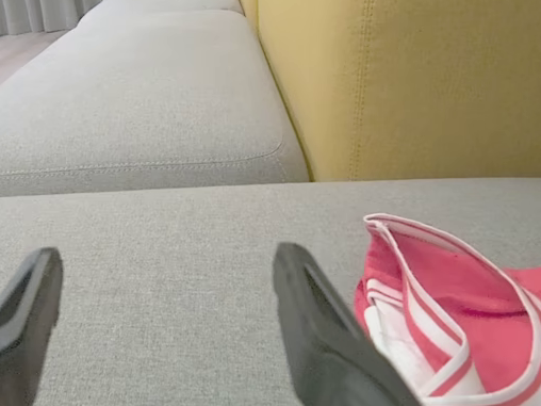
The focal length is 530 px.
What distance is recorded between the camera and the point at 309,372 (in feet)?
0.280

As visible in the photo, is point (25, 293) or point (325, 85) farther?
point (325, 85)

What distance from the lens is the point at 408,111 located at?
0.592 m

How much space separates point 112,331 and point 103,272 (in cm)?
6.4

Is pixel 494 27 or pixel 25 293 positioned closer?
pixel 25 293

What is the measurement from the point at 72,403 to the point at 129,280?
0.337 ft

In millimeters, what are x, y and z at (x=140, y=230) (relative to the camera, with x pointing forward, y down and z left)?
(408, 22, 103)

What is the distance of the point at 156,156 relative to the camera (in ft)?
2.143

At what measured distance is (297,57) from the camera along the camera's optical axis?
32.54 inches

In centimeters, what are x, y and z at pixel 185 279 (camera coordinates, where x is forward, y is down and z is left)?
(34.6, 5.1, 5.6)

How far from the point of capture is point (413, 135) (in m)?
0.604

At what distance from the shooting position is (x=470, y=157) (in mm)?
617

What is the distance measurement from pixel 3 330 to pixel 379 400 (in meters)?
0.057

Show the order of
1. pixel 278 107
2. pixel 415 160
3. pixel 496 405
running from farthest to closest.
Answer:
pixel 278 107
pixel 415 160
pixel 496 405

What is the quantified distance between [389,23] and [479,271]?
0.325 m

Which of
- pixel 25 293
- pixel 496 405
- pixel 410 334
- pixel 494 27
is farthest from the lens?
pixel 494 27

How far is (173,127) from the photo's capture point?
696mm

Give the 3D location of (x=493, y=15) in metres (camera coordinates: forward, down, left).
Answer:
(0.550, -0.177, -0.207)

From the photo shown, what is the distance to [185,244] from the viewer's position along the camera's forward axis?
15.25 inches

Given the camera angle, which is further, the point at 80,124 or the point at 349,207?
the point at 80,124

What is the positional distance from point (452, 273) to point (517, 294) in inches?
1.28

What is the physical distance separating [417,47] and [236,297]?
13.94 inches

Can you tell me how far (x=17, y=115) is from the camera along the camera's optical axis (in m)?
0.737
